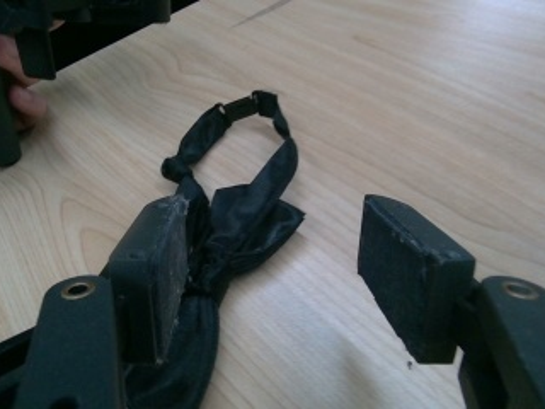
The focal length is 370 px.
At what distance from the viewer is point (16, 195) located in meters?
0.20

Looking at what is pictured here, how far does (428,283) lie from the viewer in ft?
0.24

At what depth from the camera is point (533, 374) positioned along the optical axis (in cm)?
5.3

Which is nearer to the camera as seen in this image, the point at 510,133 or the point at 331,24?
the point at 510,133

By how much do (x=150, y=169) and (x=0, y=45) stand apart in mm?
95

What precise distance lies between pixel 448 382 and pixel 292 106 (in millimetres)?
160

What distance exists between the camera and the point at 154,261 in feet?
0.23

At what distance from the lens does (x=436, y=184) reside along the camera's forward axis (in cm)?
17.6

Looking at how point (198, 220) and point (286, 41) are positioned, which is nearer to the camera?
point (198, 220)

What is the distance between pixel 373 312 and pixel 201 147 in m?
0.12

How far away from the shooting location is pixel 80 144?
22.2 cm

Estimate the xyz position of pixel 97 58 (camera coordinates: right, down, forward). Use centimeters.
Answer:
(-14.3, -11.9, 29.2)

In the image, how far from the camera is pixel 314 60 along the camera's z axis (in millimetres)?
253

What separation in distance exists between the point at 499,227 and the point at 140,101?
217 mm

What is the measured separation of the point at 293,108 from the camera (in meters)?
0.22

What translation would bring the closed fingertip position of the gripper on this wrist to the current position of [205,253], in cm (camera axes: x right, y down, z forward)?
(-2.7, 1.3, 3.2)

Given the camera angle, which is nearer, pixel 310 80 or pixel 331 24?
pixel 310 80

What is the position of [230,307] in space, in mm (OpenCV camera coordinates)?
(-17, 41, 146)

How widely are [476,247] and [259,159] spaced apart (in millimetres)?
107

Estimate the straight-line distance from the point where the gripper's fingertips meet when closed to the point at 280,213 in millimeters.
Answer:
46

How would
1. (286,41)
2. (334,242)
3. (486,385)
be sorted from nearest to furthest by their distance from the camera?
(486,385) → (334,242) → (286,41)

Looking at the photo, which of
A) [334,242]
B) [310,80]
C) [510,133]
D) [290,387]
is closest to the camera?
[290,387]

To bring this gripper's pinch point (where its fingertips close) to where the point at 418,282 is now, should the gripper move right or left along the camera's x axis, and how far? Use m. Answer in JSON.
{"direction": "right", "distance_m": 0.029}

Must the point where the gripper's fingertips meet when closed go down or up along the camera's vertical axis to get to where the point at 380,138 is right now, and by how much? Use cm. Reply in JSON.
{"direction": "up", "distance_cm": 4.1}

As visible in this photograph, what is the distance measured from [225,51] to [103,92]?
9.5 cm

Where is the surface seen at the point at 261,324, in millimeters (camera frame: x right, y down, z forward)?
(-4, 46, 141)

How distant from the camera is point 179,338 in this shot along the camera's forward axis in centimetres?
13.0
